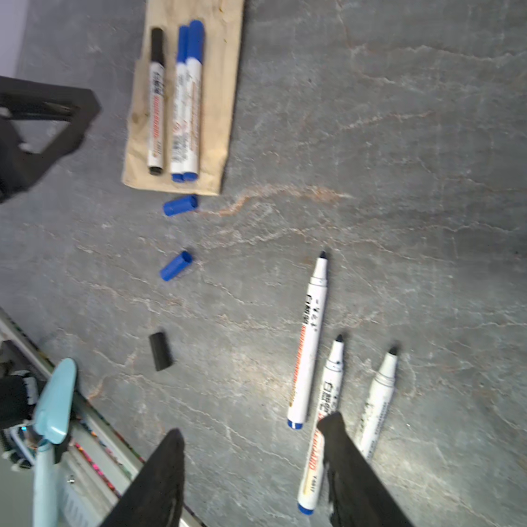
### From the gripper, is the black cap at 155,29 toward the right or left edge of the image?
left

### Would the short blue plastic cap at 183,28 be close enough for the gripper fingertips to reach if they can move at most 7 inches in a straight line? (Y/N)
N.

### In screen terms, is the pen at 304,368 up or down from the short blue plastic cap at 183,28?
down

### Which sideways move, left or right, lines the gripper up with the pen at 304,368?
right

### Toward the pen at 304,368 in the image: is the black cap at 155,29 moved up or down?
down

